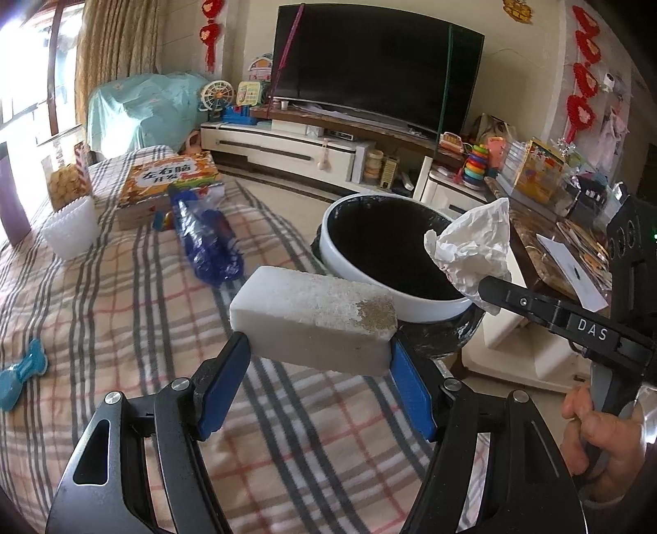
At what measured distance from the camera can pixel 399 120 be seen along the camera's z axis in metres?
1.172

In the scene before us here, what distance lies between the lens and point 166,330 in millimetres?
176

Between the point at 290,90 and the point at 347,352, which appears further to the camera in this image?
the point at 290,90

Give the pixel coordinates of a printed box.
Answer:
[165,181]

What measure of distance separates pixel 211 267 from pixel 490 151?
4.418ft

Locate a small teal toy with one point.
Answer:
(22,370)

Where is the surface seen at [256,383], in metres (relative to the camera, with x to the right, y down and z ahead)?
(-0.042, 0.078, 0.160)

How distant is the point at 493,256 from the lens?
0.477ft

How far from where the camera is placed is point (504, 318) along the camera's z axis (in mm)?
575

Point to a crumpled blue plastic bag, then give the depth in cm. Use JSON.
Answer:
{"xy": [210, 242], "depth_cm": 18.8}

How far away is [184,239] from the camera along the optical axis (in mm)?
205

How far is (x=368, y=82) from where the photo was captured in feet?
3.597

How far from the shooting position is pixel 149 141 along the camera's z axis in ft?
3.990

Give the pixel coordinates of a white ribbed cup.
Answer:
[71, 229]

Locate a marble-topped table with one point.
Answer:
(538, 263)

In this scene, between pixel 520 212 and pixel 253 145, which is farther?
pixel 253 145

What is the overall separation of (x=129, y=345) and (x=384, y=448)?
20.3 centimetres

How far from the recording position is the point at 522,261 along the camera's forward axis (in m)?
0.465

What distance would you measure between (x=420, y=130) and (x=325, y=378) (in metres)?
1.457

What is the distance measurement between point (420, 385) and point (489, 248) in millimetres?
126

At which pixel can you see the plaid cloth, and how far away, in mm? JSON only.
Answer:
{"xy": [123, 320], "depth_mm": 171}

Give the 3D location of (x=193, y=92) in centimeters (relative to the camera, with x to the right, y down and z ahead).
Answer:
(-88.5, -127.7, 133.2)

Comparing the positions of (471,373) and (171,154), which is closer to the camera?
(171,154)
